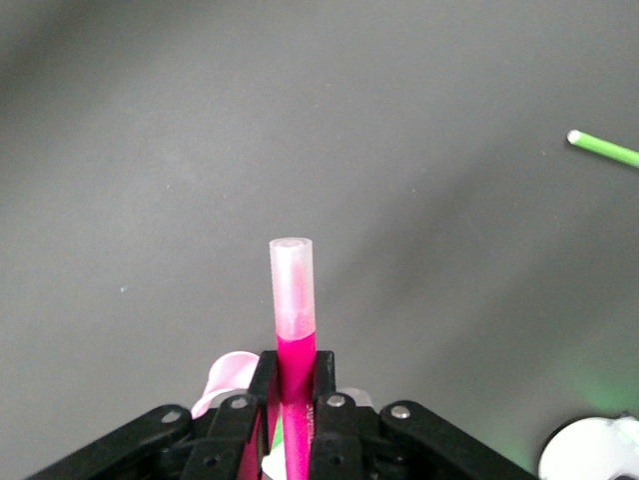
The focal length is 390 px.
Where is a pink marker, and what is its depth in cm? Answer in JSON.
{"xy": [292, 254], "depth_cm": 13.6}
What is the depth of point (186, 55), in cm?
43.1
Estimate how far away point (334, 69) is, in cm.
44.9
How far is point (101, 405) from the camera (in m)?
0.489
